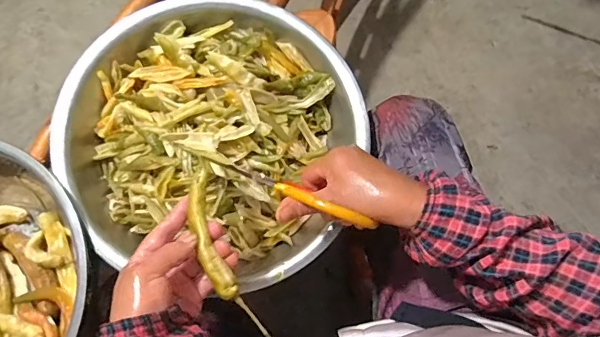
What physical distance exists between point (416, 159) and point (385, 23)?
26.02 inches

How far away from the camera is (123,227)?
0.54 m

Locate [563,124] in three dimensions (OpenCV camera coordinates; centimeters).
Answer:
(62.0, -10.2, 102.8)

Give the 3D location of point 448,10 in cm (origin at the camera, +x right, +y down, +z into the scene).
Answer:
(36.5, -38.7, 109.5)

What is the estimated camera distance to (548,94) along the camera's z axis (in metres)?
1.04

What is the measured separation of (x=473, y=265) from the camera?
0.37 meters

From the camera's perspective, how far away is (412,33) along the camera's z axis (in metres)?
1.08

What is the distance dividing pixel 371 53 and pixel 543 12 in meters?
0.45

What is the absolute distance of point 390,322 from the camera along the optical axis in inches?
17.42

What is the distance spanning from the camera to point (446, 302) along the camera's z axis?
474 mm

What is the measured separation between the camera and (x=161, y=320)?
33.3 centimetres

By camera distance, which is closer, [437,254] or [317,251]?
[437,254]

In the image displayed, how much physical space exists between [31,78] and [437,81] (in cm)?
96.4

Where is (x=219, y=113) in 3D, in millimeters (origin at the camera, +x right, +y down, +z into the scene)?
(-93, -63, 514)

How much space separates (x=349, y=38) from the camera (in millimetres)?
1067

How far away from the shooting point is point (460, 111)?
1.02 metres

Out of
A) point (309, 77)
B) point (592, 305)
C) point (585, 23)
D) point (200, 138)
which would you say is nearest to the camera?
point (592, 305)

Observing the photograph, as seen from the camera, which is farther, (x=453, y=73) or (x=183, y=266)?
(x=453, y=73)

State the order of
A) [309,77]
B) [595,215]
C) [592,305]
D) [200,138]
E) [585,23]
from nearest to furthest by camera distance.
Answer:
[592,305], [200,138], [309,77], [595,215], [585,23]

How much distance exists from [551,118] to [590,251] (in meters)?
0.77

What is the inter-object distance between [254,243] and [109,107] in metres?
0.24

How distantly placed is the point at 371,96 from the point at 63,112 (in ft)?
2.27
